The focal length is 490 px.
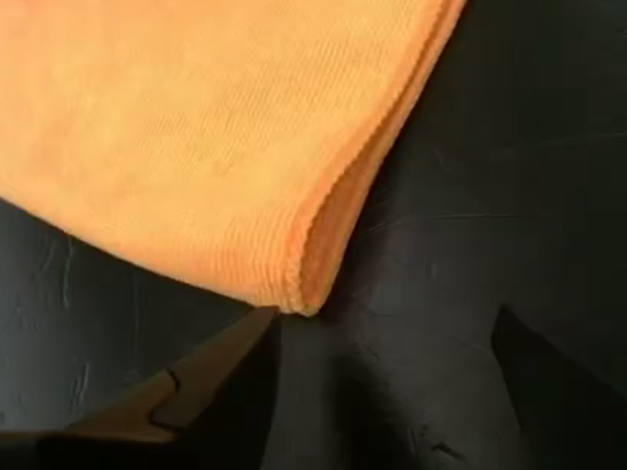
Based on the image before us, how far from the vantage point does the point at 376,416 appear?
10.6cm

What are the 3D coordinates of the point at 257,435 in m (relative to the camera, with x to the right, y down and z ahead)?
(-0.010, 0.036, 0.088)

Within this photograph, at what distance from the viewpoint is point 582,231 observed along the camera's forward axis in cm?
9.9

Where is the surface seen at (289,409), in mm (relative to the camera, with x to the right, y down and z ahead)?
(-5, 41, 114)

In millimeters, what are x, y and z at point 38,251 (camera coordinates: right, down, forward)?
(-94, 6, 174)

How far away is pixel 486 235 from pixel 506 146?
0.92 inches

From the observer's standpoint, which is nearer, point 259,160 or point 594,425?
point 594,425

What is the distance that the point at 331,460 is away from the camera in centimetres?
10.7

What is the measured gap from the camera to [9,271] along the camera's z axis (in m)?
0.176

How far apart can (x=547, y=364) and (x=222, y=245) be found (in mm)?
76

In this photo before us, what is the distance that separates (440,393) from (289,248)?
4.5cm

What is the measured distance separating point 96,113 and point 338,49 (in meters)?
0.087

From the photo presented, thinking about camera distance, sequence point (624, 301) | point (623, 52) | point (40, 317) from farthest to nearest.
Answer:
1. point (40, 317)
2. point (623, 52)
3. point (624, 301)

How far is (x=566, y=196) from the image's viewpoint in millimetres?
103

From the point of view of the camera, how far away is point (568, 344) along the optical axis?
0.082 meters

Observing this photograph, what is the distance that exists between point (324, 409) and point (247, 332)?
3.3cm

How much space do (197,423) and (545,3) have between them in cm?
13.1

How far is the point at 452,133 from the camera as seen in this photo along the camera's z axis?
0.402ft

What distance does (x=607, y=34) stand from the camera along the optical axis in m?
0.115

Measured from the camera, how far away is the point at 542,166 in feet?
0.356

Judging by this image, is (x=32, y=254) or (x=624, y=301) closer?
(x=624, y=301)

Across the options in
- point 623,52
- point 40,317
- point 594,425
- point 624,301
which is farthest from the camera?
point 40,317

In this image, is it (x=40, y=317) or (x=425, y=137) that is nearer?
(x=425, y=137)
